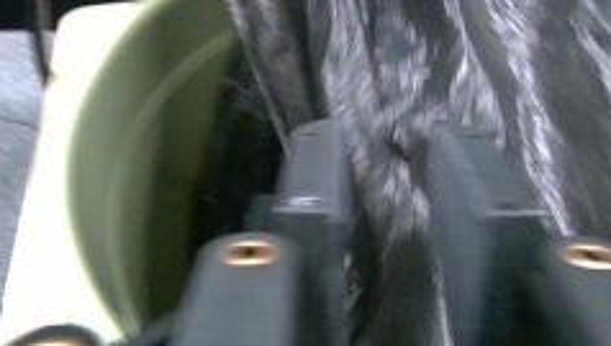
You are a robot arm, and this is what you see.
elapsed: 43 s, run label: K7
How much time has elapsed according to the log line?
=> The elapsed time is 43 seconds.
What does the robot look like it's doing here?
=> It seems to be handling a black plastic bag at a green container, though the blur makes the exact step hard to tell.
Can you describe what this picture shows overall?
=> A dark gripper with two fingers is seen close up, in front of shiny, crinkled black plastic. On the left is the curved edge of a green container, with a pale surface beside it. The picture is rather blurry.
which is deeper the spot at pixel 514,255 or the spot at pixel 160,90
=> the spot at pixel 160,90
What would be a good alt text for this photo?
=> Blurry close-up of a dark two-fingered gripper in front of crinkled black plastic and a green container.
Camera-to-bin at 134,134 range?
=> about 192 mm
